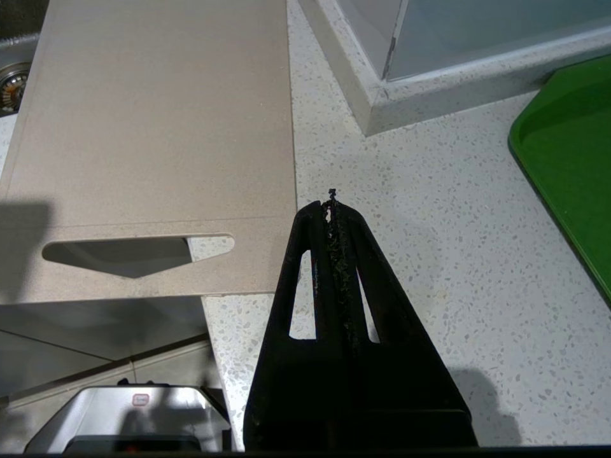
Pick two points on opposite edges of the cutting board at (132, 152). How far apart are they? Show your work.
Physical size ~ 25.2 cm
Edge pixels: (7, 152), (293, 152)
Size in the image = 293 - 7 = 286 px
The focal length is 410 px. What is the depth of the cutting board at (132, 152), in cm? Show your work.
Depth = focal length * physical size / size in the image = 410 * 25.2 / 286 = 36.1 cm
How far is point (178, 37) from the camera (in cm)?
41.3
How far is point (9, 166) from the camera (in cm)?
35.2
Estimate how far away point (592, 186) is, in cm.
32.2
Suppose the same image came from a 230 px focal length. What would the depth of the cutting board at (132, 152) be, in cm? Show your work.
Depth = focal length * physical size / size in the image = 230 * 25.2 / 286 = 20.3 cm
